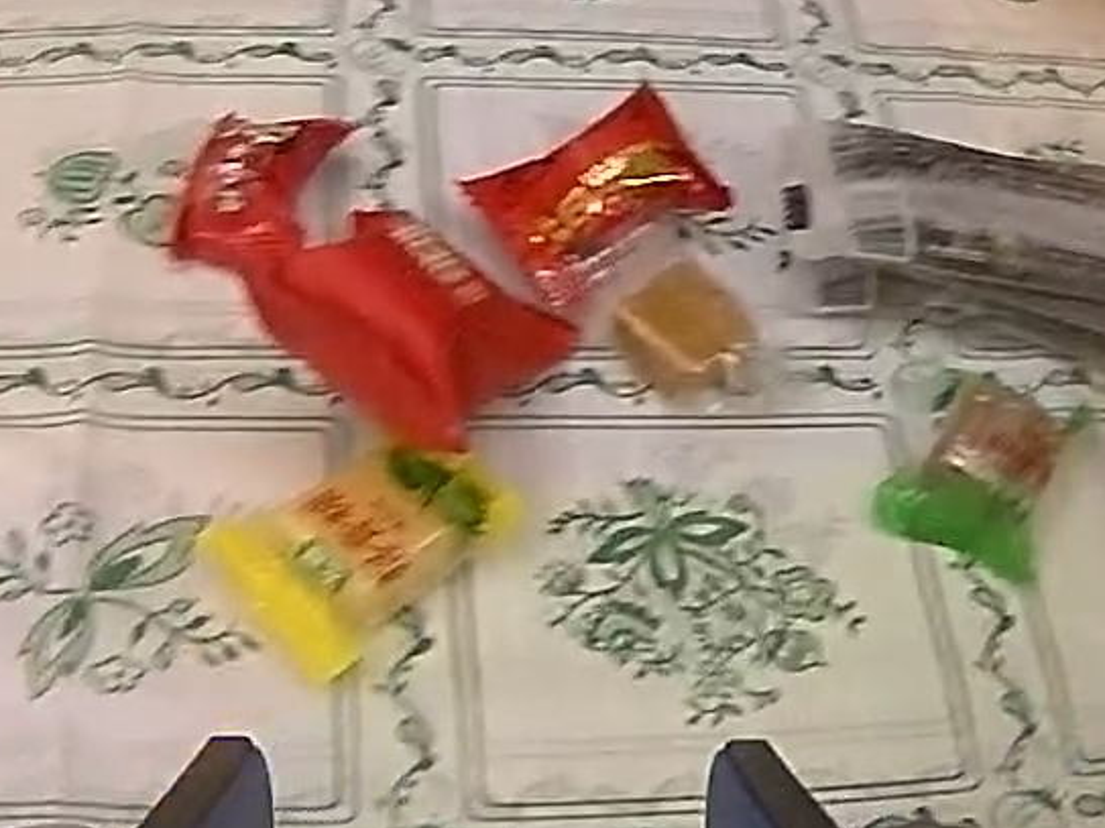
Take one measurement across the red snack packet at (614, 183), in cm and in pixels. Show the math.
Real size ~ 4.1 cm
Edge pixels: (510, 250), (685, 138)
Apparent size = sqrt((685 - 510)**2 + (250 - 138)**2) = 208 px
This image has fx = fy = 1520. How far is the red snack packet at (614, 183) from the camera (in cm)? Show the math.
Depth = focal length * real size / apparent size = 1520 * 4.1 / 208 = 30.0 cm
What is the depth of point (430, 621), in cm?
24.3
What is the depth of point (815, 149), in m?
0.293
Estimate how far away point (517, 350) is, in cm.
26.0
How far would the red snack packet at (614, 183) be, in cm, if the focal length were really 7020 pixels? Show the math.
Depth = focal length * real size / apparent size = 7020 * 4.1 / 208 = 138.4 cm
